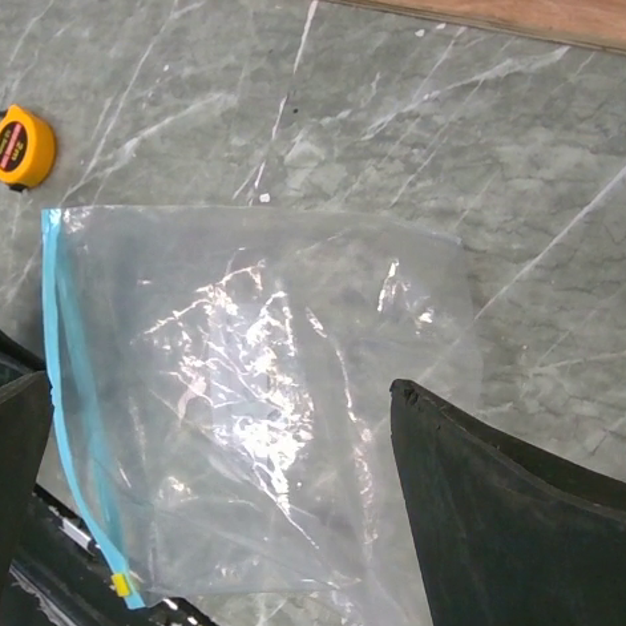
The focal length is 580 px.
Question: Tell me which way, left or right, the TCP should go for the teal-blue zipper strip at (53, 282).
Answer: left

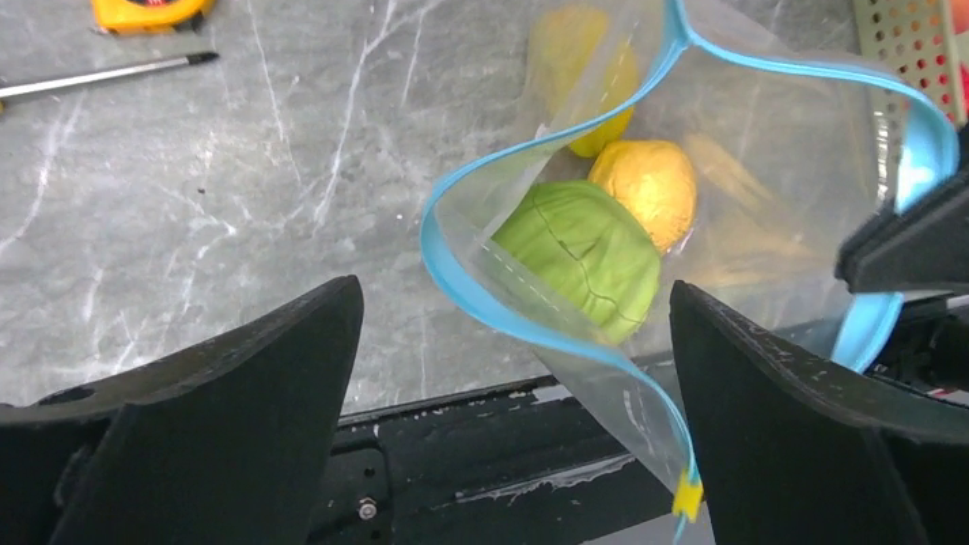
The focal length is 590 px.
Question: Tell me which way, left or right, the TCP should go for the green cabbage toy at (571, 233).
Answer: right

